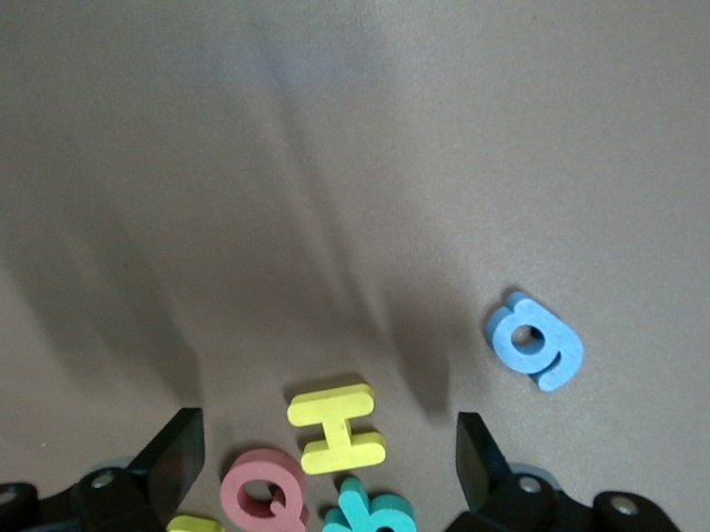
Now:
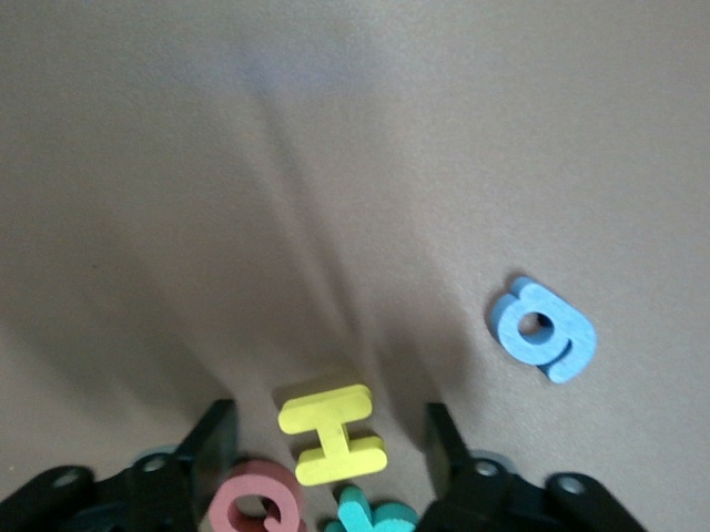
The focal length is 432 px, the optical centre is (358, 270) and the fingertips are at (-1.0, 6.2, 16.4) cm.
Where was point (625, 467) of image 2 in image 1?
[607, 472]
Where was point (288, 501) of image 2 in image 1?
[293, 487]
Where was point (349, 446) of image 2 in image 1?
[351, 440]
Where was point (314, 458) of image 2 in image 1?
[318, 449]
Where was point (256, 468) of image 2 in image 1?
[264, 456]
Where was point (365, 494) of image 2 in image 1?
[364, 485]
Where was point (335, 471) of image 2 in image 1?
[337, 462]
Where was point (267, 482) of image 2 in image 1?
[274, 469]
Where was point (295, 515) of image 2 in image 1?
[299, 501]
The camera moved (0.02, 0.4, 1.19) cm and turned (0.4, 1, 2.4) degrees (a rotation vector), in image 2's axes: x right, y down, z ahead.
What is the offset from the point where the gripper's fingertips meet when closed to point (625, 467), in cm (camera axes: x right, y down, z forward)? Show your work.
Same point in image 1: (607, 472)
Lens distortion: small
With the camera's turn undone = (607, 472) rotated by (-0.4, -1, -2.4) degrees = (606, 463)
Shift in x = 606 - 625 = -19 px
Pixels from centre = 606 - 358 = 248 px
Depth = (focal length × move right - pixels from centre × move ahead) / shift = (432 × 0.02 - 248 × 1.19) / (-19) = (8.64 - 295.12) / (-19) = -286.48 / (-19) = 15.1 cm
Right of the camera ≈ 9.5 cm
Down from the camera ≈ 7.0 cm
Offset = (right, down, depth) - fingertips = (9.5, 7.0, 15.1) - (-1.0, 6.2, 16.4) = (10.5, 0.8, -1.3) cm
Would the fingertips close on that exact spot? no
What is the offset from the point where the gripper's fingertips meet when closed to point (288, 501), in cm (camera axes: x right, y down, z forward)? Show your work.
Same point in image 1: (293, 487)
Lens distortion: small
With the camera's turn undone = (293, 487) rotated by (-0.4, -1, -2.4) degrees = (294, 494)
Shift in y = 494 - 501 = -7 px, too small to triangulate
Depth by eye ≈ 14.8 cm
Right of the camera = (x - centre x) × depth / focal length = (288 - 358) × 14.8 / 432 = -2.4 cm
Down from the camera = (y - centre y) × depth / focal length = (501 - 270) × 14.8 / 432 = 7.9 cm
Offset = (right, down, depth) - fingertips = (-2.4, 7.9, 14.8) - (-1.0, 6.2, 16.4) = (-1.4, 1.7, -1.6) cm
Would the fingertips close on that exact spot? maybe
